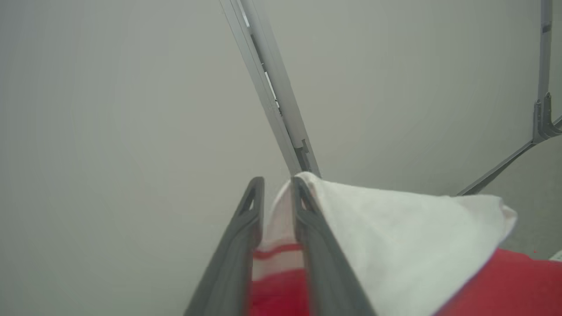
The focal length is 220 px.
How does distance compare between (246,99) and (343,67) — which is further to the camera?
(343,67)

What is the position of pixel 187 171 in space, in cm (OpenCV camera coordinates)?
(-17.9, 0.7, 41.1)

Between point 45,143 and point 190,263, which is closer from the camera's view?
point 45,143

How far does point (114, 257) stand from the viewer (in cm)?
39.4

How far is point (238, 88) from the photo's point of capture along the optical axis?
0.417 meters

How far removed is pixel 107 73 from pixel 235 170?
0.264 meters

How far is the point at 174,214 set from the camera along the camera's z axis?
41.9 centimetres

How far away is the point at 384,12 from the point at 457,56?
302 millimetres

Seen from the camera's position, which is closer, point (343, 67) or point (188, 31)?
point (188, 31)

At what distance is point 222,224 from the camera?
46.2cm

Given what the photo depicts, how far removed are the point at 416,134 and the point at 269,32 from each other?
49.4cm

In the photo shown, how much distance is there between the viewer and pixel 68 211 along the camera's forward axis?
34.9cm

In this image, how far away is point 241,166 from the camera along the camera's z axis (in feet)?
1.480

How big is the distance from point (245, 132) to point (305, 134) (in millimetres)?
142

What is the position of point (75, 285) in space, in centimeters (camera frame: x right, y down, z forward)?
(-38.0, 21.8, 37.7)

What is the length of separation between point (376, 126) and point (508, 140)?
2.047ft

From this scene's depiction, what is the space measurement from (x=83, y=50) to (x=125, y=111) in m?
0.104

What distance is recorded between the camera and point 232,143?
0.434 meters

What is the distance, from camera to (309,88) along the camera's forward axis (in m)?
0.473

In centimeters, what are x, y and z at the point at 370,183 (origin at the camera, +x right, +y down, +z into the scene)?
(24.9, 4.3, 60.3)

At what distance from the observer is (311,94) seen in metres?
0.478
